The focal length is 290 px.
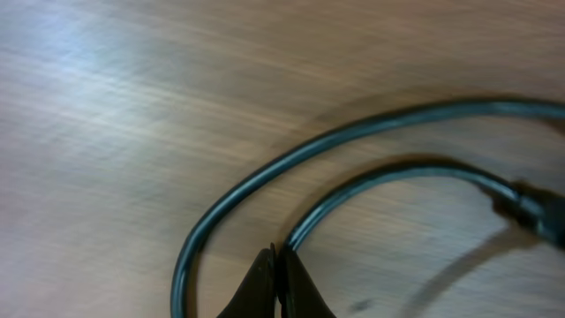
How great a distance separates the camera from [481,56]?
0.095m

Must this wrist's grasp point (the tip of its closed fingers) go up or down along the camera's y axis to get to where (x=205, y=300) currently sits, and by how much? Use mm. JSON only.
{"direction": "down", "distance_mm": 17}

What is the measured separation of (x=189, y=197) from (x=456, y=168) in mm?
93

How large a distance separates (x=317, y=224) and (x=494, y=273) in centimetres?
6.8

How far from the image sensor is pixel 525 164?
0.325 ft

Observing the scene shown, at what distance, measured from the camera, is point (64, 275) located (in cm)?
10.3

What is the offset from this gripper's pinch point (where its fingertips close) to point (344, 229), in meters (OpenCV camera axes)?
(0.023, -0.010, 0.007)

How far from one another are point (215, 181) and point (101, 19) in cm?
6.5

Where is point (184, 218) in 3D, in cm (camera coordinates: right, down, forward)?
(-3.3, 2.1, 10.1)

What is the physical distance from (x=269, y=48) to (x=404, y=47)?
0.147 ft

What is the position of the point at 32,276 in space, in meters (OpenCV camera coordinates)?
(-0.090, 0.043, 0.103)

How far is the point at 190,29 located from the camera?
0.307ft

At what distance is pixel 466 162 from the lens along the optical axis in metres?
0.099

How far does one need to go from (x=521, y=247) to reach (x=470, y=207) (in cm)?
2.5

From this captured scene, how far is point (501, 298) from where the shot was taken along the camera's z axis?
105 mm

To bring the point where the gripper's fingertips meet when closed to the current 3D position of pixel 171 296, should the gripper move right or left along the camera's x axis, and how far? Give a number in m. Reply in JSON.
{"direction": "left", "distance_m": 0.039}

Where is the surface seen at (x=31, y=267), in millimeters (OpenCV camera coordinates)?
(-90, 39, 102)

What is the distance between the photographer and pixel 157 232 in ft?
0.332

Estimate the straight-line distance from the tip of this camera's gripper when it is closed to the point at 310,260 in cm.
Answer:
1.4

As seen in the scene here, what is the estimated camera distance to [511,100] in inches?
3.77

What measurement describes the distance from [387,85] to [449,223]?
0.054 meters

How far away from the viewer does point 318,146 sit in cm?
9.6
